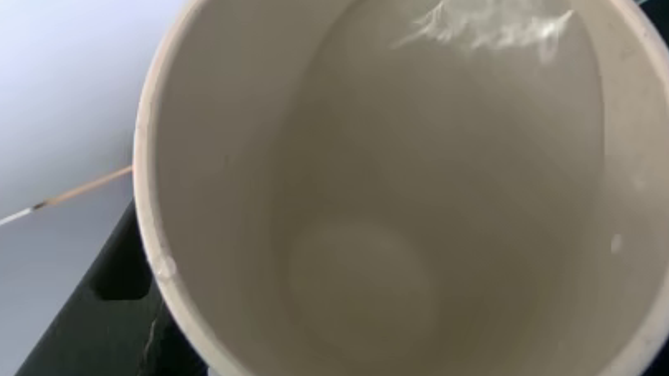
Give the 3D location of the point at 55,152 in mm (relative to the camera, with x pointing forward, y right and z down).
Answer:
(360, -189, -24)

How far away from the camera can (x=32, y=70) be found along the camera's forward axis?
0.293 meters

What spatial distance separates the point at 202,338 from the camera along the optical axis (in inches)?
2.63

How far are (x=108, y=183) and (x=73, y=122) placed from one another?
0.093 metres

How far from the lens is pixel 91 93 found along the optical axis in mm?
332

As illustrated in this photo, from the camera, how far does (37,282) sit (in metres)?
0.361

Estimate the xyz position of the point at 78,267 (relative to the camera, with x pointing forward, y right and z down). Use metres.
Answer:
(0.377, -0.180, 0.056)

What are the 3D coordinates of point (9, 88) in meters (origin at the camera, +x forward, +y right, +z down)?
(0.296, -0.183, -0.056)

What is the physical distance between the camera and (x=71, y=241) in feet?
1.268

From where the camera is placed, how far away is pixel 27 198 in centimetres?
38.1

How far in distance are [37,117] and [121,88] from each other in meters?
0.053

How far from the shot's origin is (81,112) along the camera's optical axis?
0.341 metres

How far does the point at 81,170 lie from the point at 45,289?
0.088 m

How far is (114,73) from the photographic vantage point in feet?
1.082

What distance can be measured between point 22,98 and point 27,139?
0.039 meters

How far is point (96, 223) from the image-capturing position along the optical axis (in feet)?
1.321

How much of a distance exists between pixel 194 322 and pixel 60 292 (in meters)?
0.344
